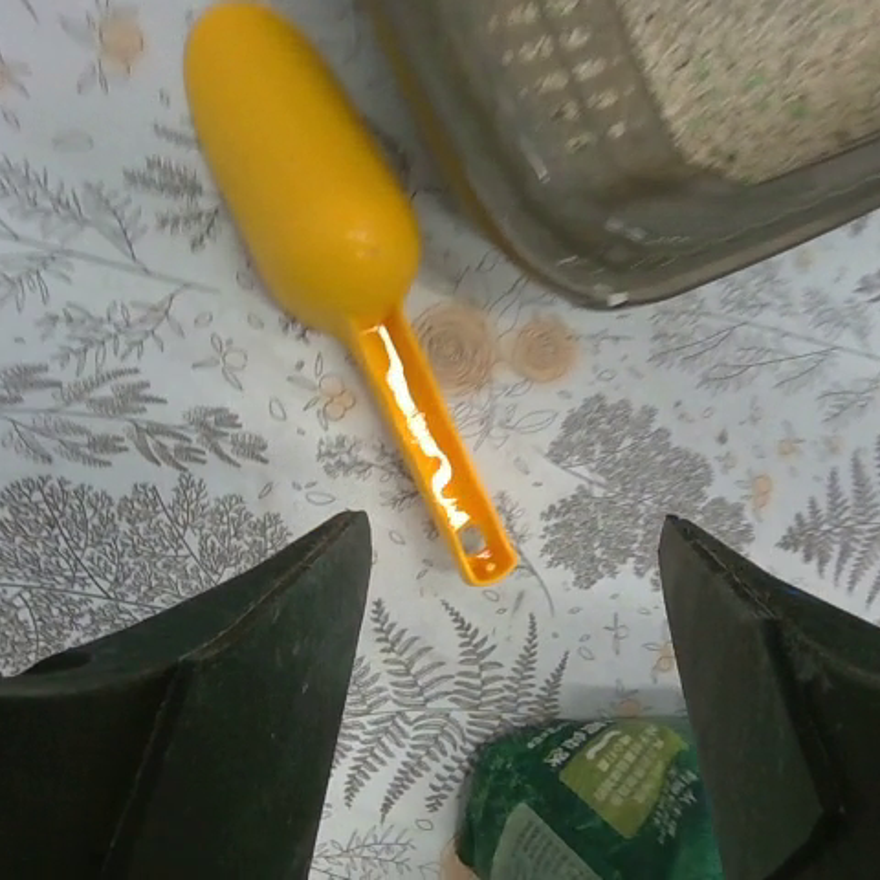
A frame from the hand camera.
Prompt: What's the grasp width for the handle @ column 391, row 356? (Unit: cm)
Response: It measures about 2.3 cm.

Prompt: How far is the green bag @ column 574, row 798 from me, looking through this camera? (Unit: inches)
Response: 11.3 in, roughly.

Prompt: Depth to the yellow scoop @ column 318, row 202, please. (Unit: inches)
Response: That's 9.4 in.

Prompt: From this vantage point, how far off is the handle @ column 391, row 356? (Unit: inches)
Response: I'd estimate 10.8 in.

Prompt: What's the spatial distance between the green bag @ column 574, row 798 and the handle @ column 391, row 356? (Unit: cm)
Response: Somewhere around 18.9 cm.

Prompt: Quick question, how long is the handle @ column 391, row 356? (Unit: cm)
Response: I'd guess 11.2 cm.

